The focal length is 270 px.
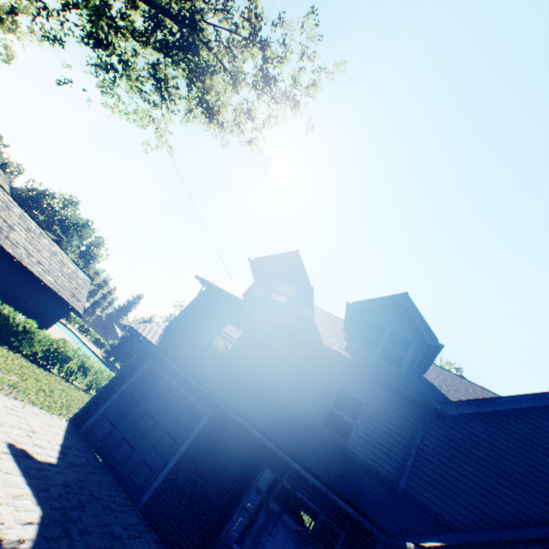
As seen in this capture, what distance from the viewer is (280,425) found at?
26.0 ft

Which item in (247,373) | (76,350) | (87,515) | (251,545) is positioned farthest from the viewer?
(76,350)

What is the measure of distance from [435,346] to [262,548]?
7.63 meters

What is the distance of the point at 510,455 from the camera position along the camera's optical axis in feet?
24.2

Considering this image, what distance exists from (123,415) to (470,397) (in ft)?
41.7

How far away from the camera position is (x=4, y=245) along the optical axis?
15.4 meters

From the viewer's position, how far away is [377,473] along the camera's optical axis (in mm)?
7473

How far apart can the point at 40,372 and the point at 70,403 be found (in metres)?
5.24

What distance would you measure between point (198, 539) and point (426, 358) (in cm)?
890

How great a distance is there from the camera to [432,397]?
343 inches

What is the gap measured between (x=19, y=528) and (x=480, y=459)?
1005 centimetres

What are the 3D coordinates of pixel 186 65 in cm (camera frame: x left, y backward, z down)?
(318, -992, -755)

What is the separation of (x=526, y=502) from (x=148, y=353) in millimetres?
12122

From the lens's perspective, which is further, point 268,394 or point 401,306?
point 401,306

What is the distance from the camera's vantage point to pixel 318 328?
1196cm

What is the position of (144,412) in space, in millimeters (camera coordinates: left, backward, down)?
(4453, -9406, 4718)

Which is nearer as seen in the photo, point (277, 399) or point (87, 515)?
point (87, 515)

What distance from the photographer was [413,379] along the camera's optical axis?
988cm

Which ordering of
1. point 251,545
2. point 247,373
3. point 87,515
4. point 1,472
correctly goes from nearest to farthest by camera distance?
point 1,472, point 87,515, point 251,545, point 247,373

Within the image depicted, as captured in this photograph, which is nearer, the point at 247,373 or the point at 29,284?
the point at 247,373

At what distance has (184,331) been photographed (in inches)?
445

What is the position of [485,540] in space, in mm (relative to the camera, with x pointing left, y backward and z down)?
(-3308, -4312, 4184)

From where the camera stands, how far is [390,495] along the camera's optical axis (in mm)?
6895
